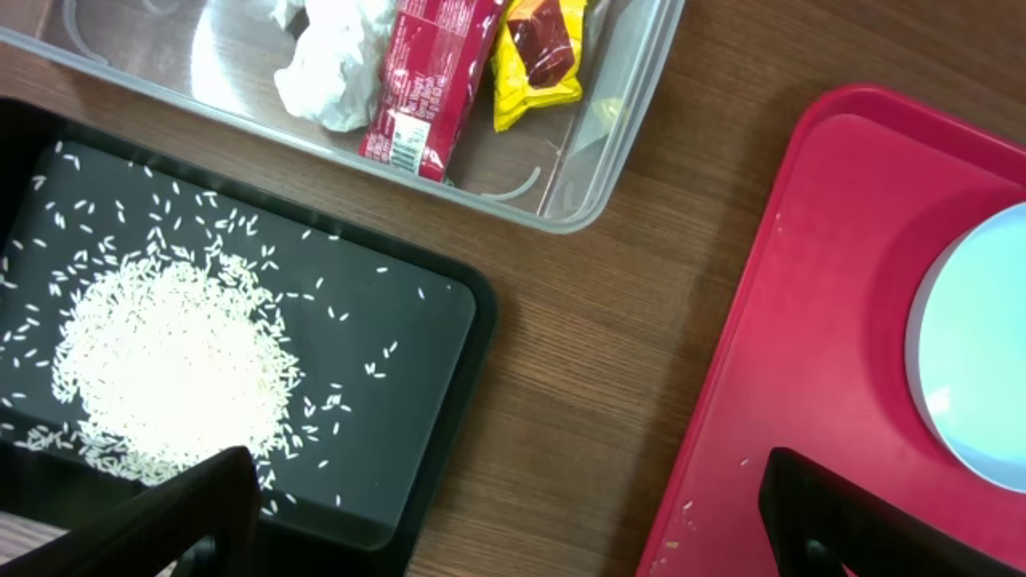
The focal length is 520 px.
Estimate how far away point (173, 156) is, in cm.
27.9
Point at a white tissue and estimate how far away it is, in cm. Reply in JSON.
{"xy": [329, 82], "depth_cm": 23.8}
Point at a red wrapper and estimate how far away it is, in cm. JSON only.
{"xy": [443, 34], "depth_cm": 24.9}
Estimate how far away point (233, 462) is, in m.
0.088
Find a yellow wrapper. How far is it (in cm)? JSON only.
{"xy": [536, 61], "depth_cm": 26.5}
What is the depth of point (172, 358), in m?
0.281
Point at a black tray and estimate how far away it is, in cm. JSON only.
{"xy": [318, 539], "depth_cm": 29.2}
